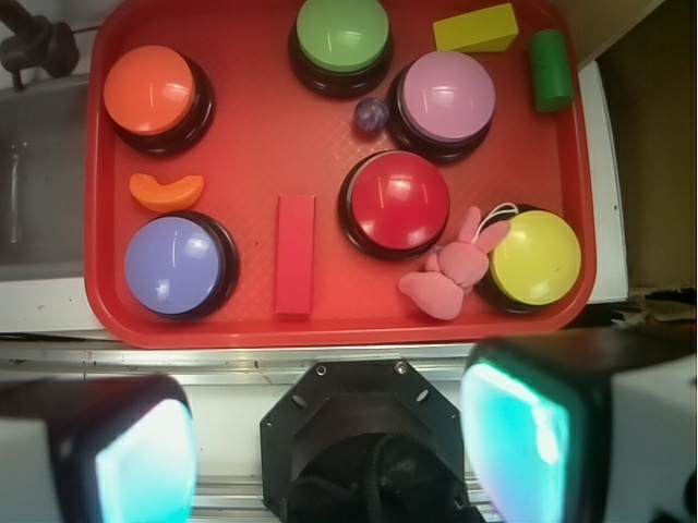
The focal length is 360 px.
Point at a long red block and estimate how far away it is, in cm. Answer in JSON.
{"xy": [296, 255], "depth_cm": 27.7}
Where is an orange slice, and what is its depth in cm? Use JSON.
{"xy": [167, 190], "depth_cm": 27.8}
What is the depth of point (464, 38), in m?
0.283
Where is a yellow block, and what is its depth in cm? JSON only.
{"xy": [476, 29], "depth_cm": 27.8}
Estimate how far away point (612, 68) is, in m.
0.302
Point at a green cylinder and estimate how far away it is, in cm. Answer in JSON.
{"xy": [551, 71], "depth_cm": 27.6}
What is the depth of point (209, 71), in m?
0.295
